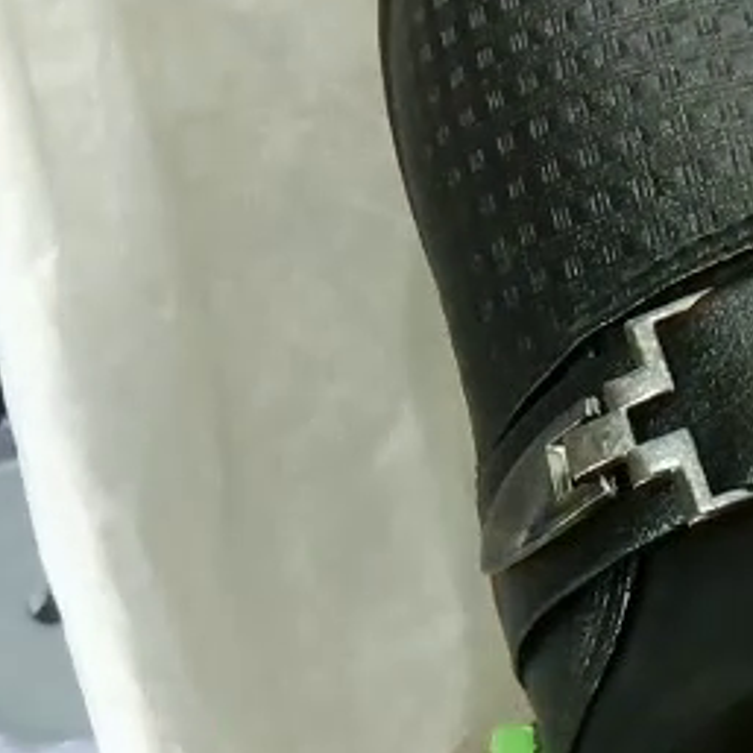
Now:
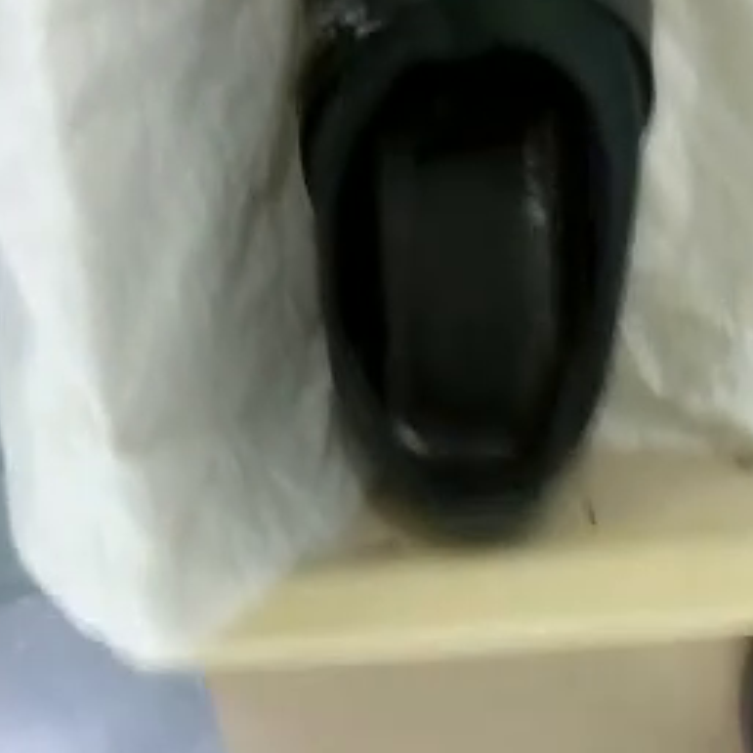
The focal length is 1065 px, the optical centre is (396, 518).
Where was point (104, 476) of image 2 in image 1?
out of view
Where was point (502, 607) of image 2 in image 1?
out of view
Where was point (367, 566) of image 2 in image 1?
out of view
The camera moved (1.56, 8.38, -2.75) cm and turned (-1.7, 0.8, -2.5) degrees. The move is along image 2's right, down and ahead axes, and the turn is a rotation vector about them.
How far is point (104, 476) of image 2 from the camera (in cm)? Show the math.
Same point in image 1: out of view, so can't triangulate
Depth ≈ 21.5 cm
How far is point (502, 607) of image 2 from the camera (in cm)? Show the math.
Same point in image 1: out of view, so can't triangulate
Depth ≈ 23.4 cm
